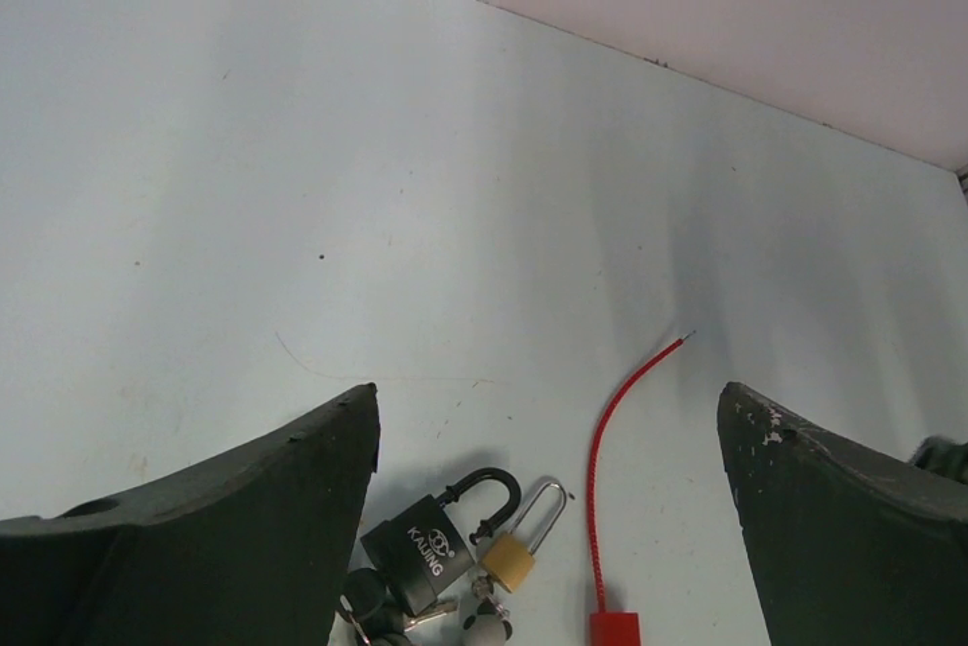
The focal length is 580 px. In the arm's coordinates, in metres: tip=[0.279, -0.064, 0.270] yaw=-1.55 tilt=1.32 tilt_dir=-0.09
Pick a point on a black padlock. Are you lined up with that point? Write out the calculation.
Black padlock: at (416, 548)
Where the gripper would land if lowered straight down: (389, 511)
Gap right in the picture: about 0.014 m
Gap up in the picture: about -0.023 m
Picture right, in the arm's axes = (cos(yaw), sin(yaw)) = (cos(-1.55), sin(-1.55)) = (0.021, -1.000)
Picture up, in the arm's axes = (-sin(yaw), cos(yaw)) = (1.000, 0.021)
Move = gap right * picture right + gap up * picture up = 0.014 * (0.021, -1.000) + (-0.023) * (1.000, 0.021) = (-0.023, -0.014) m
Target = tip + move = (0.279, -0.064) + (-0.023, -0.014) = (0.256, -0.078) m
Length of the move = sqrt((-0.023)^2 + (-0.014)^2) = 0.027 m
Lined up (within 0.02 m)? 0.027 >= 0.02, so no
